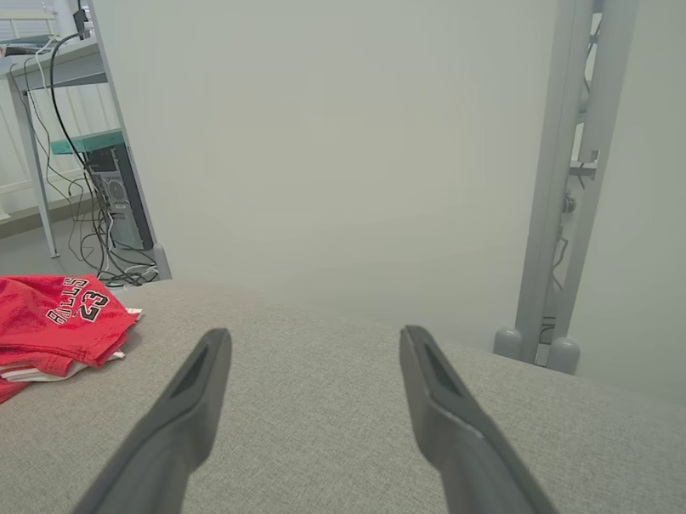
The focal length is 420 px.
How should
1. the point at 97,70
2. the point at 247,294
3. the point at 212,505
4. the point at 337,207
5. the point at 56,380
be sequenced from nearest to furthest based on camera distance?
1. the point at 212,505
2. the point at 56,380
3. the point at 247,294
4. the point at 337,207
5. the point at 97,70

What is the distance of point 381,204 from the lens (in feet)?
2.313

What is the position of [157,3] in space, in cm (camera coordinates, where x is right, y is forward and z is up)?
(-36.8, 84.6, 50.1)

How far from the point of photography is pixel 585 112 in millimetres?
523

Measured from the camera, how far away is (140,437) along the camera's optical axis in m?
0.066

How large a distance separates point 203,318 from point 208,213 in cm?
55.9

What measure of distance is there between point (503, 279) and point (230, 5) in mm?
641

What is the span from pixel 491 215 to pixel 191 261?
2.568ft

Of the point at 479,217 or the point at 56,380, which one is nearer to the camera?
the point at 56,380

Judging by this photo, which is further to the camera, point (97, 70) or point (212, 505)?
point (97, 70)

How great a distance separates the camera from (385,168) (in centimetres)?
68.0

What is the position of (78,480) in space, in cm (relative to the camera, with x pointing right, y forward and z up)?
(-17.8, 25.3, -15.0)

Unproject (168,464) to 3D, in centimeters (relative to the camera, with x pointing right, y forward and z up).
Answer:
(-2.9, 6.4, -3.4)

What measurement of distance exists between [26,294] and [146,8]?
0.726m

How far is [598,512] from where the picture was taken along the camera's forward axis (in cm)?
22.1

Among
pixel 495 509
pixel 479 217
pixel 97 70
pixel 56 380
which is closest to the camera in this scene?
pixel 495 509

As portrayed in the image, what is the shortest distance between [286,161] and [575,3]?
1.557ft

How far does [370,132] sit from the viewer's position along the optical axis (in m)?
0.674

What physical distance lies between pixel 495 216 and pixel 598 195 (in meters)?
0.122

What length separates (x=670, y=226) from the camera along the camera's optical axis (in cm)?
50.4

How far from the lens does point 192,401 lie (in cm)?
7.5

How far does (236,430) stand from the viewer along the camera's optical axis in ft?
0.946
